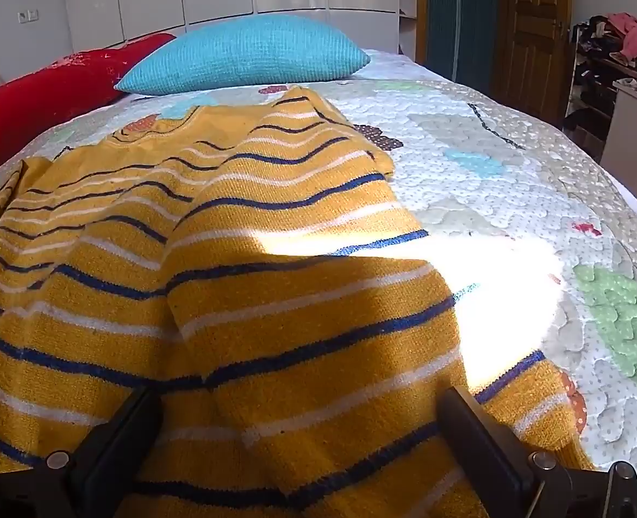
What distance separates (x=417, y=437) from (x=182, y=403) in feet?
0.255

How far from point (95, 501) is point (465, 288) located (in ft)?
0.517

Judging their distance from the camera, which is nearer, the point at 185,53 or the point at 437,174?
the point at 437,174

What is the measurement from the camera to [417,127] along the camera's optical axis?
0.314 m

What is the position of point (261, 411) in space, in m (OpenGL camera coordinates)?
(-0.016, -0.043, -0.087)

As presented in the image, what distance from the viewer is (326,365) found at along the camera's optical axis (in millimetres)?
103

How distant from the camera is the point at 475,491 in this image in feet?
0.219

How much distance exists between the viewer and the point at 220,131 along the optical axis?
30.5 cm

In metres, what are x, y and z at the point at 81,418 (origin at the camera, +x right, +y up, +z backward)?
(-0.082, -0.053, -0.084)

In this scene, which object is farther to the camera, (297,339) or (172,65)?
(172,65)

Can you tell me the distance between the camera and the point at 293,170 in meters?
0.190

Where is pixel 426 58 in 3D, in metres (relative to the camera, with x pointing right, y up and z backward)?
(0.980, 1.807, -2.492)

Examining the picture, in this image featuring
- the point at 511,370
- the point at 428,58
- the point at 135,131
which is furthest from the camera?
the point at 428,58

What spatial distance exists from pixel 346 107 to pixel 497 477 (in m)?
0.383

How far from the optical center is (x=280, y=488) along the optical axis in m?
0.073

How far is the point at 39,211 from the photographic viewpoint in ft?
0.700

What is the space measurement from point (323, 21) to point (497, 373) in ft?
6.924

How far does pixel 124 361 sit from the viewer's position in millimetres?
105

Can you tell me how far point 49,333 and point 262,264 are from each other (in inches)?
3.66

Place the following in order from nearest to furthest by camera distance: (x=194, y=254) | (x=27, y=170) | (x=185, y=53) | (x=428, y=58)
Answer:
(x=194, y=254) → (x=27, y=170) → (x=185, y=53) → (x=428, y=58)

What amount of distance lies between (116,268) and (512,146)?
34.8 cm

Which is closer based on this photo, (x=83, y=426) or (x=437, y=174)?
(x=83, y=426)

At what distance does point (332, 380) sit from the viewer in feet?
0.326
